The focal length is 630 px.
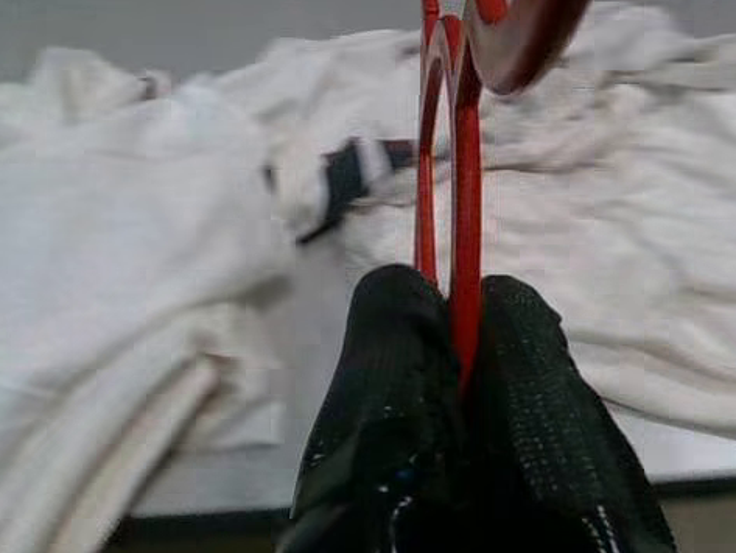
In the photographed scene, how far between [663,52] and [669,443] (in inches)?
12.98

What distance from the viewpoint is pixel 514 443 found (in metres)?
0.061

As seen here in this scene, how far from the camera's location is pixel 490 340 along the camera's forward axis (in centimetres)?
7.5

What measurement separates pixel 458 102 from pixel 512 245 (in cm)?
23.0

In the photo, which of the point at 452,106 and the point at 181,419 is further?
the point at 181,419

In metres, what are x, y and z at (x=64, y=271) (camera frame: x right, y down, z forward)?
(-0.105, -0.002, 0.221)

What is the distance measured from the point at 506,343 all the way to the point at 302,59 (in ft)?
1.212

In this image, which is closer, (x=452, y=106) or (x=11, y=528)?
(x=452, y=106)

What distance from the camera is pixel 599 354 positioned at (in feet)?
0.847

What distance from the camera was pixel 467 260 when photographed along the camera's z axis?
3.18 inches

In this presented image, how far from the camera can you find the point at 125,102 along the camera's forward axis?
0.393 metres

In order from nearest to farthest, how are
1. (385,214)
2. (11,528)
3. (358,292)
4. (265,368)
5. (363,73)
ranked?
(358,292)
(11,528)
(265,368)
(385,214)
(363,73)

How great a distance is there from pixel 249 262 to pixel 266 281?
2.4cm

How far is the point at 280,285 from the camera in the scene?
30.5 cm

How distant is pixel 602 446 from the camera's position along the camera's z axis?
0.201ft

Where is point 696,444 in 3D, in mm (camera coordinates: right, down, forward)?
(123, 63, 233)

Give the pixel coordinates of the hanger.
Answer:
[459,167]

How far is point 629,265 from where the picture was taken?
0.295 m
